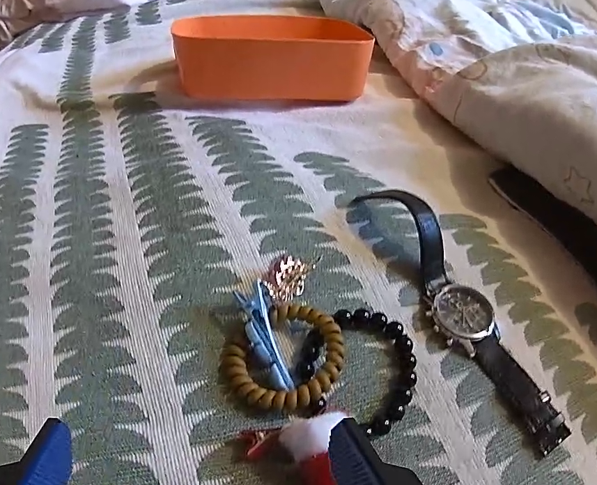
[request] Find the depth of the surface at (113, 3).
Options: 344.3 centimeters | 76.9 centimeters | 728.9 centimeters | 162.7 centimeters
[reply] 76.9 centimeters
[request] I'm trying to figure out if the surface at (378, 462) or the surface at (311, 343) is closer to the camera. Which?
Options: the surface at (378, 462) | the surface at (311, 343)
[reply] the surface at (378, 462)
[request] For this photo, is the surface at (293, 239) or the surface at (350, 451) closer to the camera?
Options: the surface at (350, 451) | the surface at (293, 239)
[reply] the surface at (350, 451)
